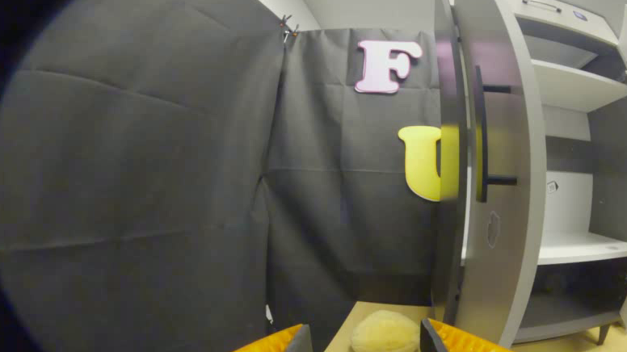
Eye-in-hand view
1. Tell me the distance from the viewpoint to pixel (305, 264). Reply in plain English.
The camera is 94.2 centimeters from pixel (305, 264).
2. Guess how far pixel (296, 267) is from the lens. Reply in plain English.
Approximately 94.8 centimeters.
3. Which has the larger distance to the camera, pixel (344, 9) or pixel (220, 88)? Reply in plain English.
Probably pixel (344, 9).
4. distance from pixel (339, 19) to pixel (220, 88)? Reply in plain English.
Somewhere around 257.8 centimeters.
